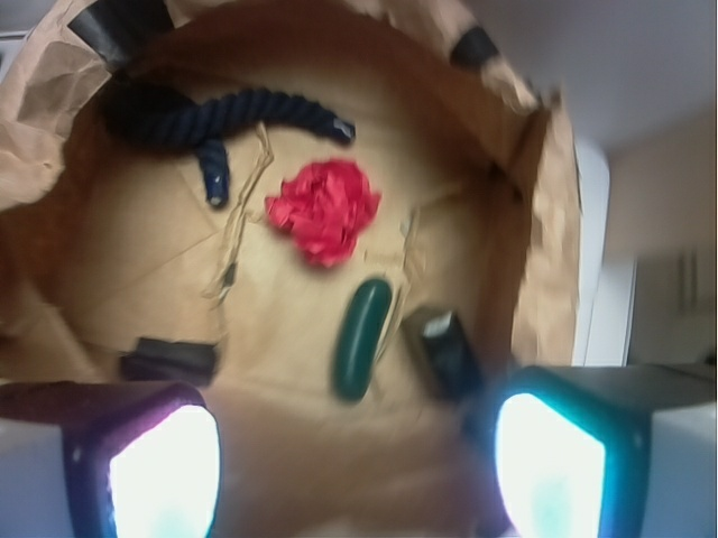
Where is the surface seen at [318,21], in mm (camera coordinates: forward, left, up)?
(176, 11, 125)

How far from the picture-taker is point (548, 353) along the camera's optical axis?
0.13 m

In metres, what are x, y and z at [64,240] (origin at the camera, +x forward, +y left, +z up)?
(0.199, 0.156, 0.019)

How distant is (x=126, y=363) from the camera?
204 millimetres

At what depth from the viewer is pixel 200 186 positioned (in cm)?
21.8

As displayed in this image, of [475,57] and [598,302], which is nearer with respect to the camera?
[475,57]

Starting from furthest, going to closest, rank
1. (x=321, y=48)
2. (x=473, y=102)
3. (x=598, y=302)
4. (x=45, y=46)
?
1. (x=598, y=302)
2. (x=321, y=48)
3. (x=473, y=102)
4. (x=45, y=46)

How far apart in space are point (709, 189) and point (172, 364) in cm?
30.8

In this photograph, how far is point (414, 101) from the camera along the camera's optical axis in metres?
0.22

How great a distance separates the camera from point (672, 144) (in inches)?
7.95

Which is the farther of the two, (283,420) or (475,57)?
(283,420)

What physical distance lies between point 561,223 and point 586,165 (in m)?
0.16

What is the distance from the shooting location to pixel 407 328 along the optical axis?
21.6 centimetres

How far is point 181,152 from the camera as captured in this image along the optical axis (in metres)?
0.22

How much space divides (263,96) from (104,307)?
5.95 inches

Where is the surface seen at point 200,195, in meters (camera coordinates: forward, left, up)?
(0.218, 0.084, 0.047)

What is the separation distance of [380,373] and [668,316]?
0.21 metres

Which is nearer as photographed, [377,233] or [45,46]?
[45,46]

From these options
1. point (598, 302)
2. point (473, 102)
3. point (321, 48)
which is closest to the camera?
point (473, 102)

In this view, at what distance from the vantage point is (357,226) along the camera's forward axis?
209 mm

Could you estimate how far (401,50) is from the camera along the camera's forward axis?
7.15 inches

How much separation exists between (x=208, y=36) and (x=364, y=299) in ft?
0.56

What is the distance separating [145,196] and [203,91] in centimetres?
7.1
